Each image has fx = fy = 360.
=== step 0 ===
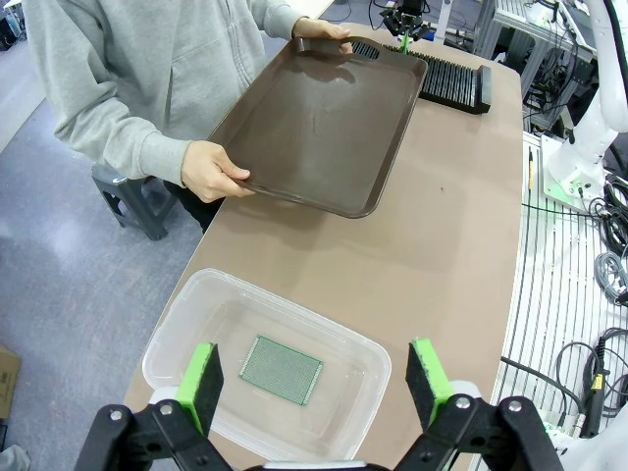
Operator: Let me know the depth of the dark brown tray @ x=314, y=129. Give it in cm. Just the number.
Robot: 57.8
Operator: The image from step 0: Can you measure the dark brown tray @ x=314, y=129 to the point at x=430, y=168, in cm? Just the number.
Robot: 28.7
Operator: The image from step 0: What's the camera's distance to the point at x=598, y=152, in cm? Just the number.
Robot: 70.6
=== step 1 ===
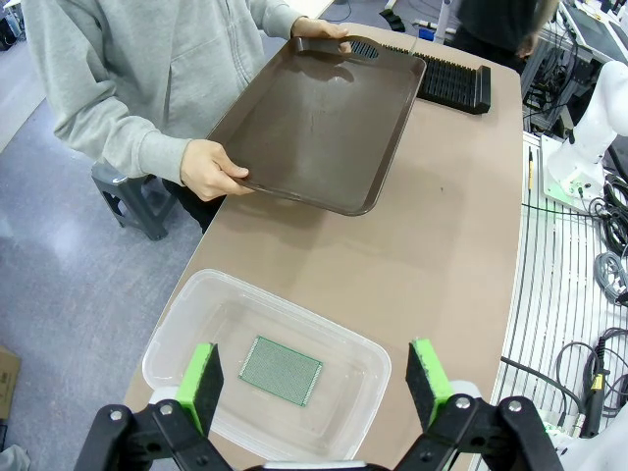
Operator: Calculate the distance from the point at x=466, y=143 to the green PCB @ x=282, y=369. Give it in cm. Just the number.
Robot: 62.9
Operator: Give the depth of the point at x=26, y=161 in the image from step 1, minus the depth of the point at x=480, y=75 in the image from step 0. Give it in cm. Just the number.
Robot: 108.7
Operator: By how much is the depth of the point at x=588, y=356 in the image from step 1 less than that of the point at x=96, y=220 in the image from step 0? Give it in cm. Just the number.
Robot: 101.5
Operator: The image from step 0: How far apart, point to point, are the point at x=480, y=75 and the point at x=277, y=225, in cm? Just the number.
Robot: 68.1
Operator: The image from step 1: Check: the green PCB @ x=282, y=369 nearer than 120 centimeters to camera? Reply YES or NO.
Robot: YES
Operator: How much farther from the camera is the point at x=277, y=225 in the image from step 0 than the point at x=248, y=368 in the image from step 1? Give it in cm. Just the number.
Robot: 11.8
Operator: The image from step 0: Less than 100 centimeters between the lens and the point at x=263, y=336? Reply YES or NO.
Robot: YES
